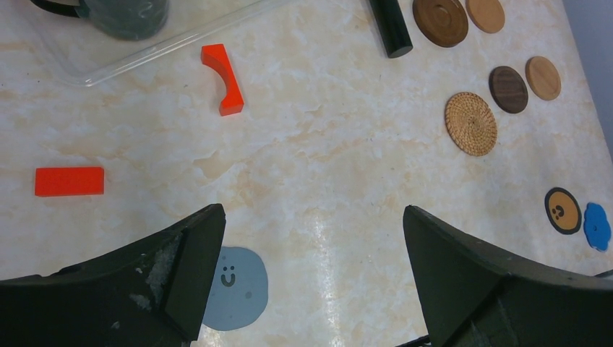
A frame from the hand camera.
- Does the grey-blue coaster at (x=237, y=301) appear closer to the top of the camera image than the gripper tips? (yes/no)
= No.
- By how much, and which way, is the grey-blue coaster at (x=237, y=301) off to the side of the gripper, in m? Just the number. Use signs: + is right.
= -0.078
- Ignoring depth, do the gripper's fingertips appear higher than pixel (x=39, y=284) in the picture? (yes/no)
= Yes.
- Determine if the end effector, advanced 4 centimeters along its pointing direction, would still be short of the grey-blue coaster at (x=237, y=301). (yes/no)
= No.
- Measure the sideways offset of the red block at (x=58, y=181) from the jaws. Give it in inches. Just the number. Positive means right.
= -9.1
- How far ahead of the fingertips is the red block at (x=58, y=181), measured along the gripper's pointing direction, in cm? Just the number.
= 9.5
